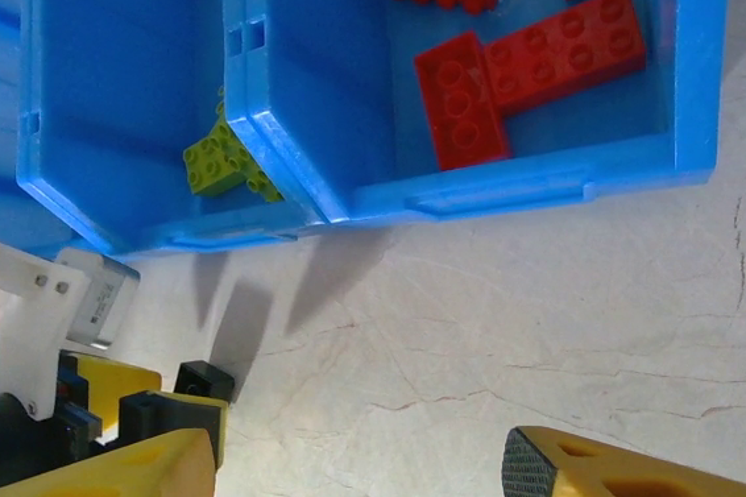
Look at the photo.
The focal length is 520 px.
1. Say whether the arm needs to shift left or right to align with the green lego at (x=223, y=164). Answer in JSON.
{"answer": "left"}
2. How far forward must the end effector still travel before its fingertips draw level with the green lego at (x=223, y=164) in cm? Answer in JSON.
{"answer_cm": 25.1}
